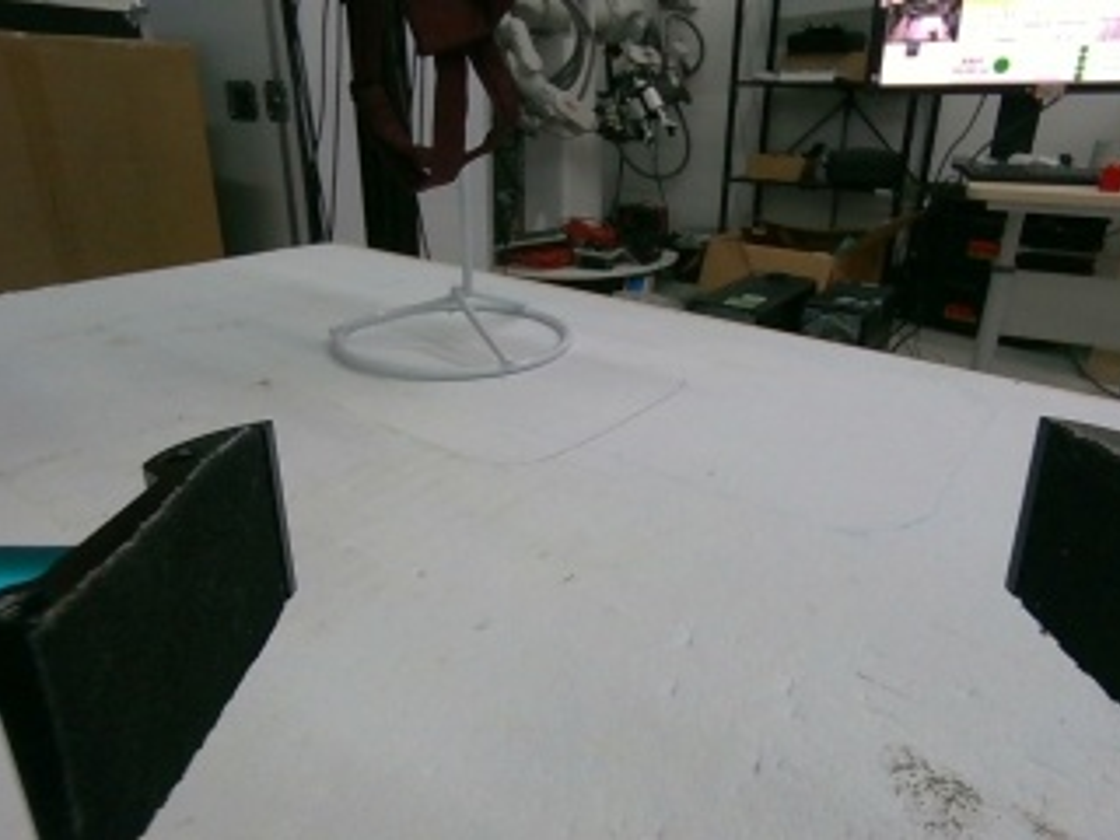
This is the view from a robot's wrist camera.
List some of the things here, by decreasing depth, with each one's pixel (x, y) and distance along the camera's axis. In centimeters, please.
- small red object: [582, 232], 309.2 cm
- small red object: [537, 257], 303.4 cm
- large cardboard box: [729, 257], 269.1 cm
- open cardboard box: [820, 257], 254.2 cm

